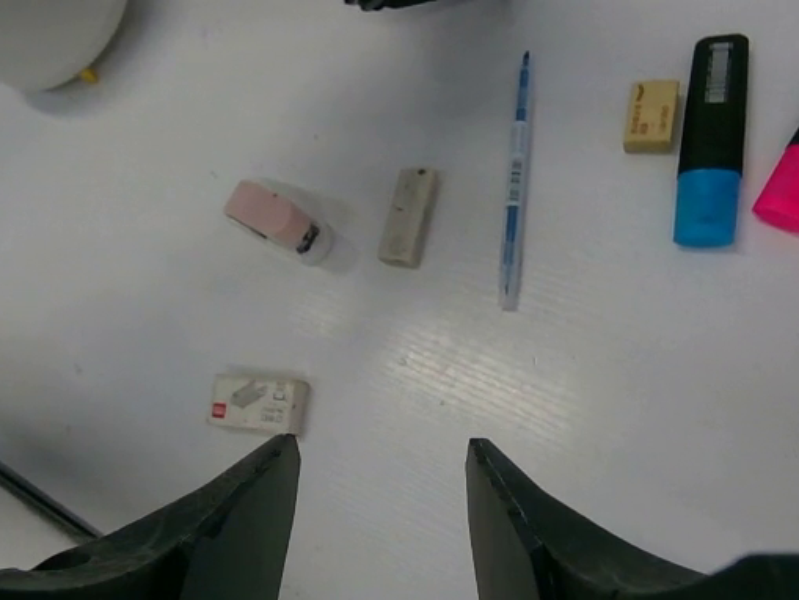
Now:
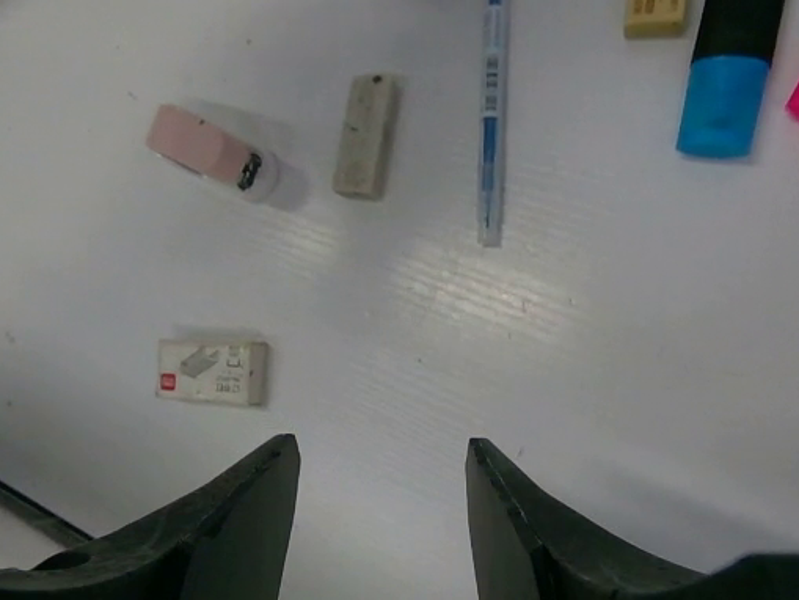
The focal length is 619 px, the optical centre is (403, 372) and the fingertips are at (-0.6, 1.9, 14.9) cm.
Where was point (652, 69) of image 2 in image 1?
[646, 177]
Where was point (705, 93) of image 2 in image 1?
[693, 196]
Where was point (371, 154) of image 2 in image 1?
[412, 230]
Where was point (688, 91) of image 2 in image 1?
[678, 195]
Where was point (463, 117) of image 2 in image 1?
[491, 205]
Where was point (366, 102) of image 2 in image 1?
[411, 188]
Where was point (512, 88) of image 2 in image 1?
[532, 184]
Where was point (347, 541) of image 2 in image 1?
[365, 563]
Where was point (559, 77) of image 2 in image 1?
[571, 179]
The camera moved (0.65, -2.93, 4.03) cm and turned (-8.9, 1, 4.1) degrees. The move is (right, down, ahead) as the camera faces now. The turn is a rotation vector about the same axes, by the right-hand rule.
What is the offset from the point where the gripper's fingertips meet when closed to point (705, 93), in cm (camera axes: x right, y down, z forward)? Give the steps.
Match in image 1: (693, 196)
Lens distortion: small
Corrected for the turn = (693, 196) rotated by (8.9, -1, -4.1) degrees = (680, 67)
Parallax in y = 67 − 93 = -26 px
Pixels from centre = 67 − 372 = -305 px
Depth = (focal length × move down − pixels from centre × move ahead) ÷ parallax = (619 × (-2.93) − (-305) × 4.03) ÷ (-26) = (-1813.67 − (-1229.15)) ÷ (-26) = -584.52 ÷ (-26) = 22.5 cm
Right of the camera ≈ 11.2 cm
Down from the camera ≈ -10.3 cm
From the fingertips = (right, down, depth) − fingertips = (11.2, -10.3, 22.5) − (-0.6, 1.9, 14.9) = (11.8, -12.2, 7.6) cm
Between the fingers? no
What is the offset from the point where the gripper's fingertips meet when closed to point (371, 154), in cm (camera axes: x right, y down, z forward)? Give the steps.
Match in image 1: (412, 230)
Lens distortion: small
Corrected for the turn = (412, 230) rotated by (8.9, -1, -4.1) degrees = (387, 124)
Parallax in y = 124 − 154 = -30 px
Pixels from centre = 124 − 372 = -248 px
Depth = (focal length × move down − pixels from centre × move ahead) ÷ parallax = (619 × (-2.93) − (-248) × 4.03) ÷ (-30) = (-1813.67 − (-999.44)) ÷ (-30) = -814.23 ÷ (-30) = 27.1 cm
Right of the camera = (x − centre x) × depth ÷ focal length = (371 − 403) × 27.1 ÷ 619 = -1.4 cm
Down from the camera = (y − centre y) × depth ÷ focal length = (154 − 372) × 27.1 ÷ 619 = -9.5 cm
From the fingertips = (right, down, depth) − fingertips = (-1.4, -9.5, 27.1) − (-0.6, 1.9, 14.9) = (-0.8, -11.4, 12.2) cm
Between the fingers? no
